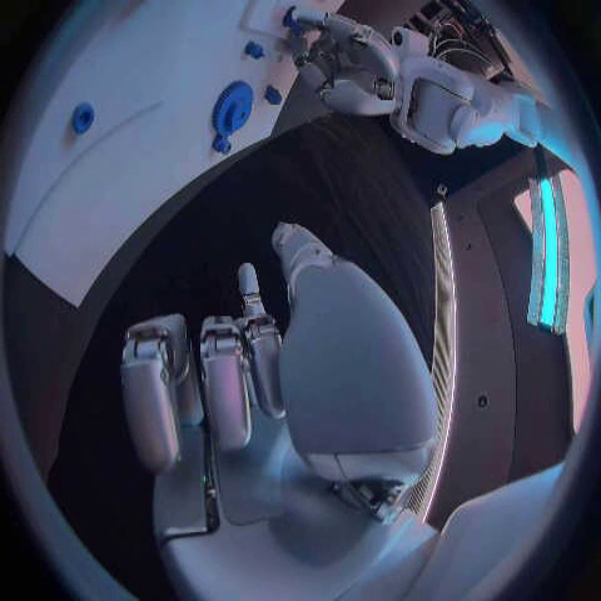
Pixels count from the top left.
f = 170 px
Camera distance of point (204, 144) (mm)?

roughly 158 mm

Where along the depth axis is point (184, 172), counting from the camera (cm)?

roughly 16.0 cm

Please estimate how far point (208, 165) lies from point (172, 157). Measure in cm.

roughly 7.6 cm

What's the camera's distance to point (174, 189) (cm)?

roughly 16.4 cm

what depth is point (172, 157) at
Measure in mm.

roughly 126 mm

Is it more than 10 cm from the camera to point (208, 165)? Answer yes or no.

yes

